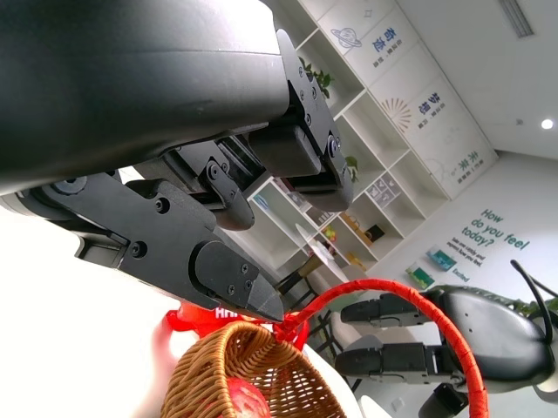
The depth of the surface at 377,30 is three hundred eleven centimetres.
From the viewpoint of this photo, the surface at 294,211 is three hundred sixty-six centimetres away.
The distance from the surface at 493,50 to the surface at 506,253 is one hundred sixty-two centimetres.
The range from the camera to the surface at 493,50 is two hundred sixty-one centimetres.
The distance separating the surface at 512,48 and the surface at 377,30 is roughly one hundred thirteen centimetres.
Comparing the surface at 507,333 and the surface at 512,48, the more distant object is the surface at 512,48.
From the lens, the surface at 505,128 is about three hundred twenty-two centimetres away.
